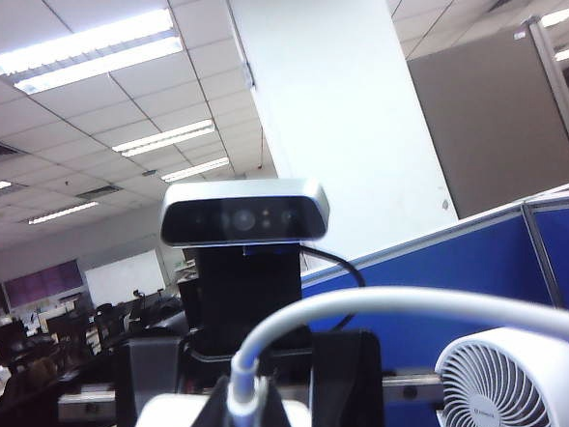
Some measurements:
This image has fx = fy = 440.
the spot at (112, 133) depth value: 426 centimeters.
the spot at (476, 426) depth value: 57 centimeters.
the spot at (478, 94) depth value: 203 centimeters.
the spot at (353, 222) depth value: 193 centimeters.
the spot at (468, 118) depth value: 201 centimeters.
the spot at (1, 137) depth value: 367 centimeters.
